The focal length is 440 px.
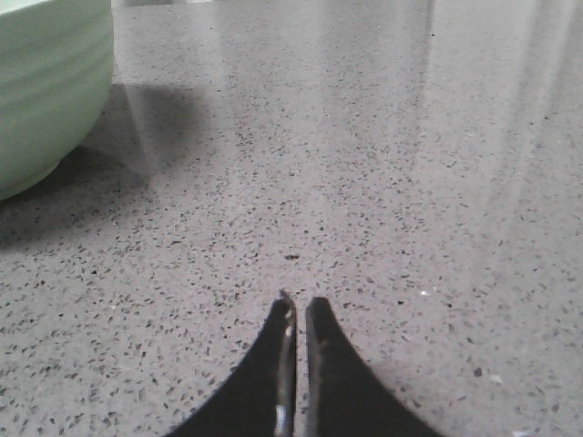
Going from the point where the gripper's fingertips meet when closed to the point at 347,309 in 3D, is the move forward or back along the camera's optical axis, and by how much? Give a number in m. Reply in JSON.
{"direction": "forward", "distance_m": 0.052}

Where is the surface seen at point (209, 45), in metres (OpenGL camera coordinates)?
(-0.084, 0.162, -0.444)

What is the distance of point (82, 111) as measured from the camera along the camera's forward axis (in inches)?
8.87

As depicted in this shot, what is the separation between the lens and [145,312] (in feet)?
0.569

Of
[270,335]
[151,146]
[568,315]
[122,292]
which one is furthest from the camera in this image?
[151,146]

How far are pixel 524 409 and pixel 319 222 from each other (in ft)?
0.359

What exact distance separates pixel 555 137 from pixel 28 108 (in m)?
0.273

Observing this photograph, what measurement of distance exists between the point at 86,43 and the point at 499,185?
0.693 feet

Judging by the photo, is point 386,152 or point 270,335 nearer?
point 270,335

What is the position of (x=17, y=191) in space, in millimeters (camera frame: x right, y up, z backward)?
(-147, 9, -239)

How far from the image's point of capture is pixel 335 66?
0.374 meters

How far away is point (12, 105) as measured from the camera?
18.7 centimetres

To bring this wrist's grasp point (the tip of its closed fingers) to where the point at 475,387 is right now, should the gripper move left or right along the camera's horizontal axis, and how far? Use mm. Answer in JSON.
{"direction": "right", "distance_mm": 56}

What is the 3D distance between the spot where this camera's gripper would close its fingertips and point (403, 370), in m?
0.051

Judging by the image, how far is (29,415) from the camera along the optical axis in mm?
142

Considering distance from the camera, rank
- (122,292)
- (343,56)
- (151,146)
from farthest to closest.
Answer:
1. (343,56)
2. (151,146)
3. (122,292)

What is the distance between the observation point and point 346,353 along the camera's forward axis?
0.280ft

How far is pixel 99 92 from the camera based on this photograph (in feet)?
0.779

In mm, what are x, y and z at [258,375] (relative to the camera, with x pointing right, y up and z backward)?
(-6, -29, -79)

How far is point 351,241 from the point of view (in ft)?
0.653

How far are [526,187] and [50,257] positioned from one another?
0.750 feet

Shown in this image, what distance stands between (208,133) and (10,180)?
0.116m

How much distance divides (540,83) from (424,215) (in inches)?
7.26

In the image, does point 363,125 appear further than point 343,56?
No

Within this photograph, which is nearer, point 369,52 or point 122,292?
point 122,292

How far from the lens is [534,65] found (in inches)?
13.72

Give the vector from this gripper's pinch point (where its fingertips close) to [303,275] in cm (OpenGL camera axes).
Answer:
(0.3, 0.4, -6.7)
